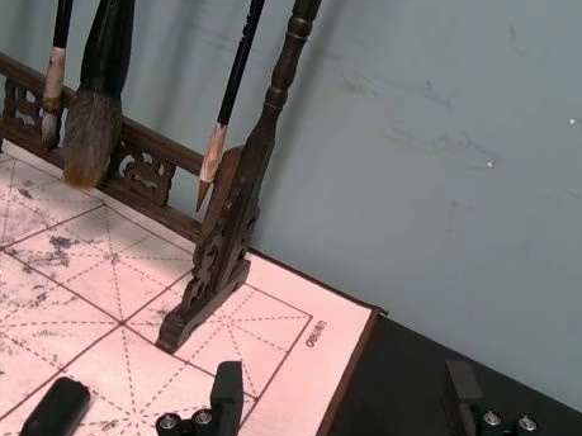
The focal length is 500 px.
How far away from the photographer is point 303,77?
1.287 ft

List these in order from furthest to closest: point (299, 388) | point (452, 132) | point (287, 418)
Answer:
point (452, 132), point (299, 388), point (287, 418)

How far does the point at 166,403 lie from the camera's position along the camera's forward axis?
0.922 ft

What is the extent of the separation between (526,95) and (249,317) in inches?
9.99

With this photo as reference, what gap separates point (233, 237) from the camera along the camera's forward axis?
1.059ft

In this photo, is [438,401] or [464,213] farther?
[464,213]

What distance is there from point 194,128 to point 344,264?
0.175 m

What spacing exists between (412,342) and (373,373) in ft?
0.198

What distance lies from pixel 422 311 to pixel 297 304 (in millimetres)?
113

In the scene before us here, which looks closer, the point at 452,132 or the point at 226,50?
the point at 452,132

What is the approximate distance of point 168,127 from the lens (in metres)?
0.447

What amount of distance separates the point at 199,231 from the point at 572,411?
318 millimetres

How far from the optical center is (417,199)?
0.394 m

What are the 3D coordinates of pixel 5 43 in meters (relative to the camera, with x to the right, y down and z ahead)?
(-0.265, -0.162, 0.477)

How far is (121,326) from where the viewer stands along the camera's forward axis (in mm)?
320

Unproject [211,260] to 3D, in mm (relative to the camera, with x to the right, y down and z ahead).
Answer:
(-49, 26, 313)

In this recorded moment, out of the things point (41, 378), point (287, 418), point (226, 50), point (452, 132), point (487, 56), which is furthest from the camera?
point (226, 50)

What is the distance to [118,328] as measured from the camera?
0.317 metres

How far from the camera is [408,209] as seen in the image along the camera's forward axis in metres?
0.399

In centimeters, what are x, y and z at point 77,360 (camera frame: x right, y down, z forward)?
(-12.0, 8.1, 28.7)

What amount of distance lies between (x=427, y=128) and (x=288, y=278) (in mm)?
166

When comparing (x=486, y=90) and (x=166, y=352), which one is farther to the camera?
(x=486, y=90)

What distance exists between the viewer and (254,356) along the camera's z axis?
1.086 feet
